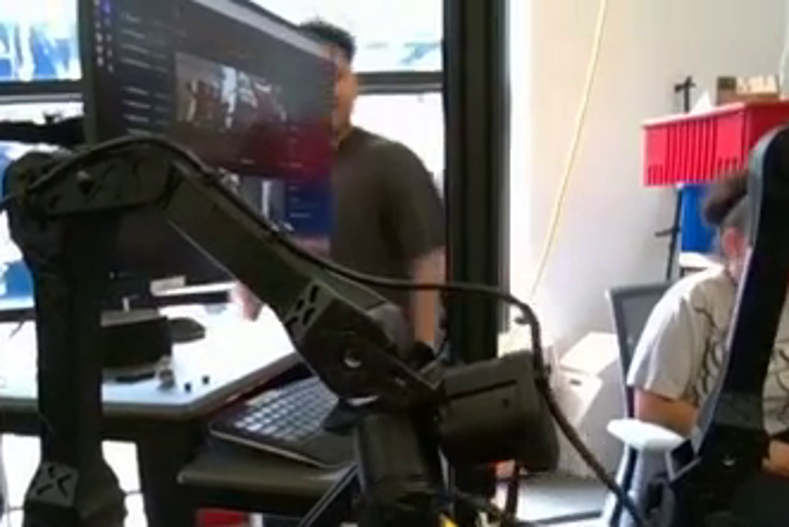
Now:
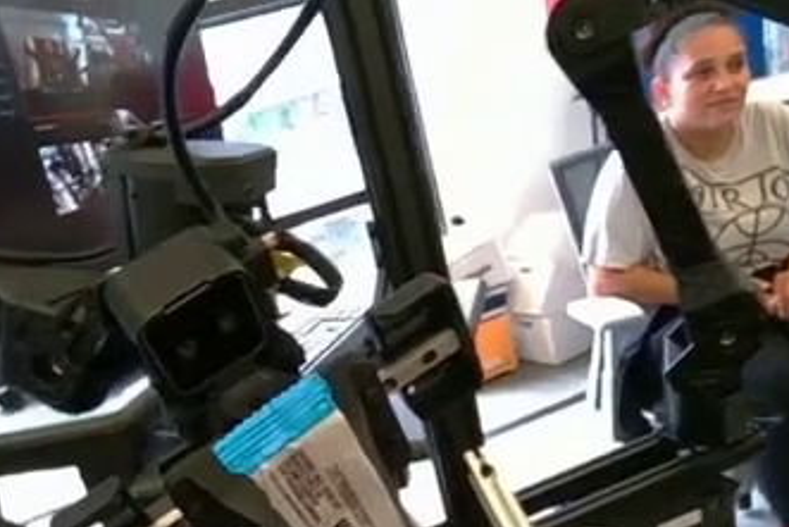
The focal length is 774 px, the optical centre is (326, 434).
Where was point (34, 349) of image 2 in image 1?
moved
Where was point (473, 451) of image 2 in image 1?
[484, 501]
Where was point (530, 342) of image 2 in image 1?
[565, 450]
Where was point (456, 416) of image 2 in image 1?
[477, 467]
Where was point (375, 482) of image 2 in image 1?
moved
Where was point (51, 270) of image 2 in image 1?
moved
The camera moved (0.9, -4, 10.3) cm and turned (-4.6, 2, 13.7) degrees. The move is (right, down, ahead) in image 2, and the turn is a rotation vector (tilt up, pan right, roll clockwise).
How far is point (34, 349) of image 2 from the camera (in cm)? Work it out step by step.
In image 1: it moved, so can't triangulate
Depth ≈ 38.9 cm
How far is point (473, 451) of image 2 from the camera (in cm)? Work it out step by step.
In image 1: (484, 501)
Lens distortion: small
Corrected for the turn = (484, 501) rotated by (4.6, -2, -13.7) degrees = (460, 403)
Disparity in y = 403 − 451 = -48 px
Pixels from centre = 403 − 434 = -31 px
Depth = (focal length × move down − pixels from centre × move ahead) / disparity = (774 × (-4) − (-31) × 10.3) / (-48) = (-3096 − (-319.3)) / (-48) = -2776.7 / (-48) = 57.8 cm
